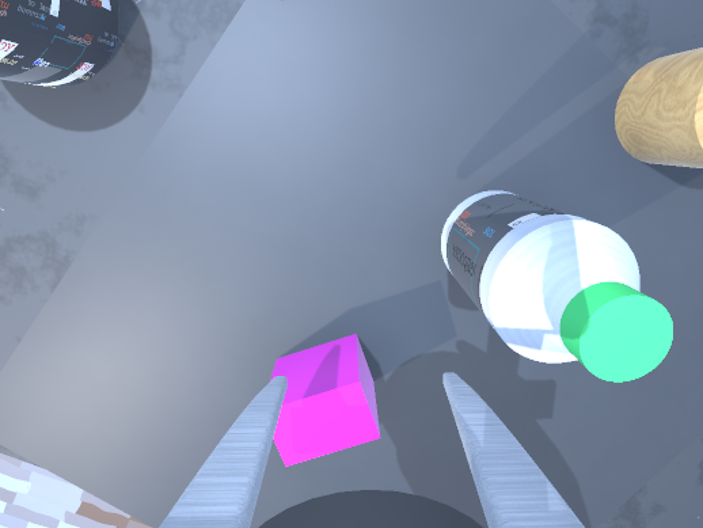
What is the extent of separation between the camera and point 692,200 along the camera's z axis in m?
0.26

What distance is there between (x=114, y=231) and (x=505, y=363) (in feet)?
0.84

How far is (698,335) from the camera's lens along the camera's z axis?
0.28 meters

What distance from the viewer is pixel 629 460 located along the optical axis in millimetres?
312

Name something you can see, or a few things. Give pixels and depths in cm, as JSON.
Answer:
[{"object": "bottle", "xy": [555, 285], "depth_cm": 15.5}, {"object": "block", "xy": [325, 401], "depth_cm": 23.0}, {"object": "can", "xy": [16, 4], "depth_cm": 15.8}]

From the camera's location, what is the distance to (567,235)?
163 millimetres

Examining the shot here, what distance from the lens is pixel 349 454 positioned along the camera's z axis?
0.31 meters

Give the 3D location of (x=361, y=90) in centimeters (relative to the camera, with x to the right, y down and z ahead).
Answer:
(0.6, -9.5, 23.9)

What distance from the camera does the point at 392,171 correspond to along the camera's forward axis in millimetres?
251

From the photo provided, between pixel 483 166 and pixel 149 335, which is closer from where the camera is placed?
pixel 483 166

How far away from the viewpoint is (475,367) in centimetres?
28.9

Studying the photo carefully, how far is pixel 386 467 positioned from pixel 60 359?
0.737 feet

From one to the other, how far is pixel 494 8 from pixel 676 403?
28.2 cm

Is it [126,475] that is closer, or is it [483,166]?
[483,166]

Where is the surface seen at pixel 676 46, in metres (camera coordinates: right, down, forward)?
(0.178, -0.119, 0.235)

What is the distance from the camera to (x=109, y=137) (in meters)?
0.24

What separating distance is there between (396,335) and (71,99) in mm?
229
